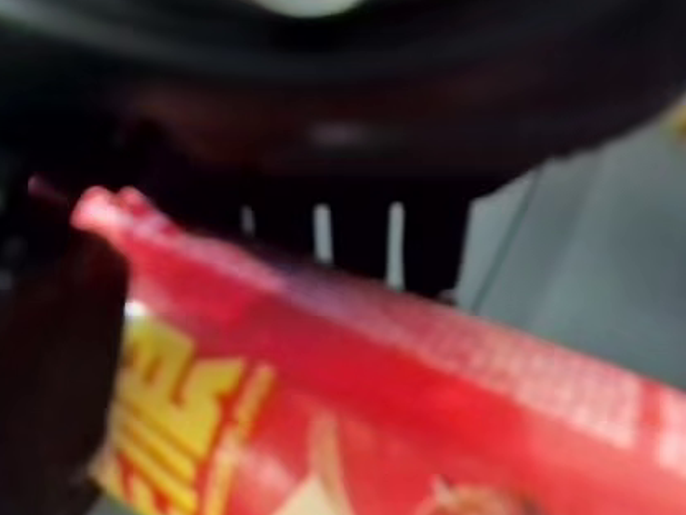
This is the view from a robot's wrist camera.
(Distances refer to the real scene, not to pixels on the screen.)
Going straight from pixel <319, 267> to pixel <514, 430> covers 4.5 centimeters.
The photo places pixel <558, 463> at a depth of 6.7 centimeters.
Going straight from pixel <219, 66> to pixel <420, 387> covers 5.3 centimeters.
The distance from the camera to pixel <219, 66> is 5.0 centimeters.
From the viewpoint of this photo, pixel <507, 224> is 34.8 centimeters away.
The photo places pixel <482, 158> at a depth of 6.3 centimeters.
